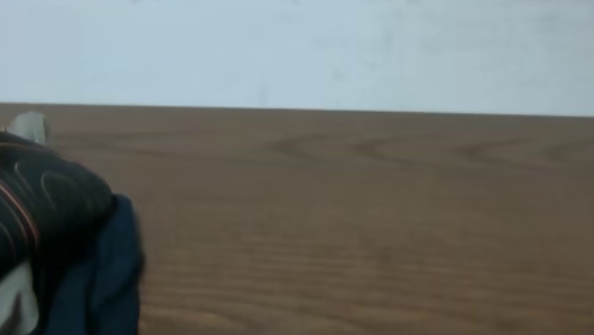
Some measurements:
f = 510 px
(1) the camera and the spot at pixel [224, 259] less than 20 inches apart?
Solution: yes
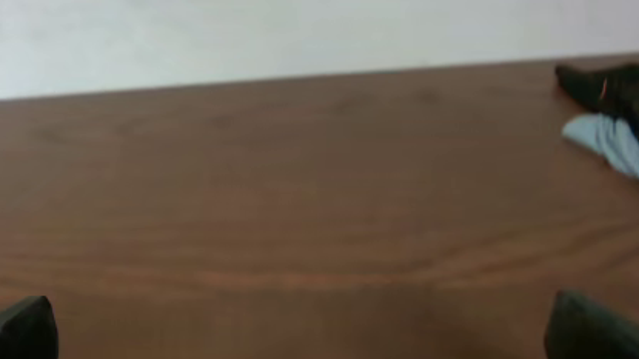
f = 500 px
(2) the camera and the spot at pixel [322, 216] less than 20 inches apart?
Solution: yes
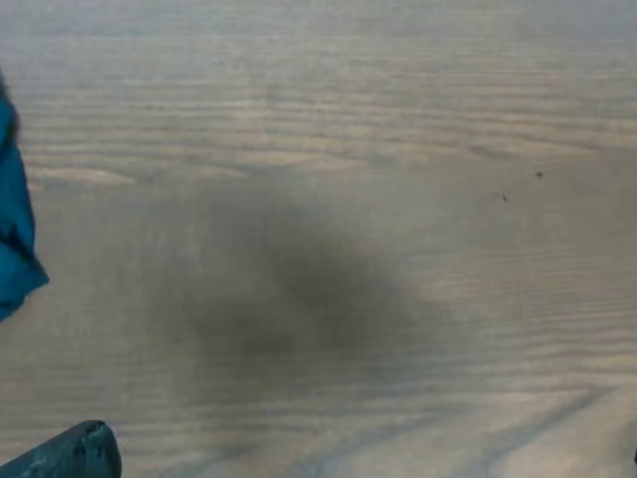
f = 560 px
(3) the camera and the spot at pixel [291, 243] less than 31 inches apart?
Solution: yes
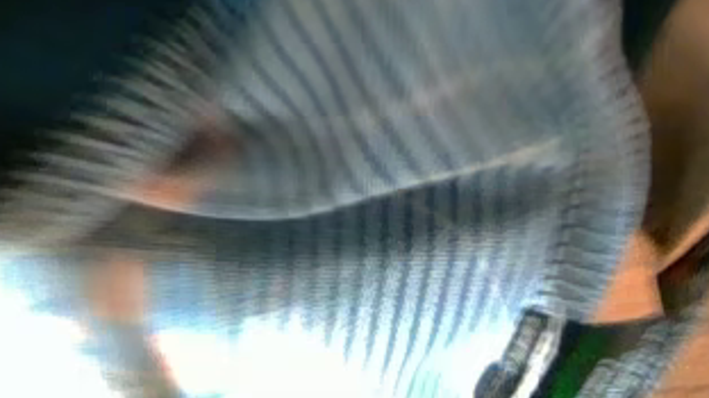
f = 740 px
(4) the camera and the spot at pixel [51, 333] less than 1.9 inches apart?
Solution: no
